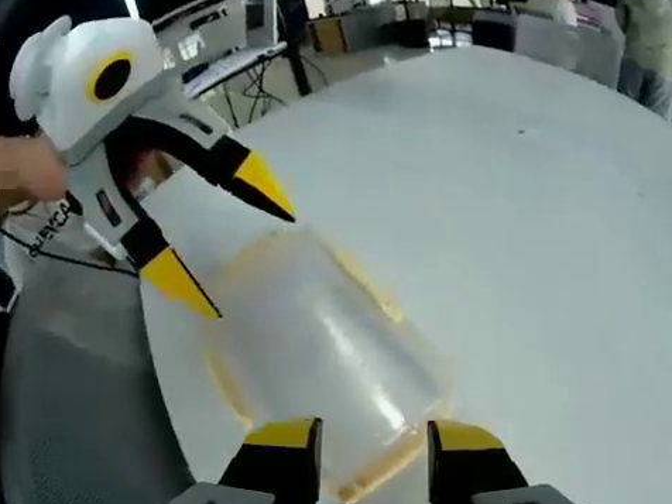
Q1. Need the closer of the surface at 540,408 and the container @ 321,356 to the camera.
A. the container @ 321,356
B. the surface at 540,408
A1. B

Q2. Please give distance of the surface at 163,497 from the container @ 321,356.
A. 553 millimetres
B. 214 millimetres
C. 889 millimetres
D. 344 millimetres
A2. B

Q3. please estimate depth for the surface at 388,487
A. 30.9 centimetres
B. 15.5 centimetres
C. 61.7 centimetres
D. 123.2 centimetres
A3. B

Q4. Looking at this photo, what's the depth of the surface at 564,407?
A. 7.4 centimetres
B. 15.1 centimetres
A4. B

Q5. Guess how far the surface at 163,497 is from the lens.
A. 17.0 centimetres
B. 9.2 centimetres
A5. A

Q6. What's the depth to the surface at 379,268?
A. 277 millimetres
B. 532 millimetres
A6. A

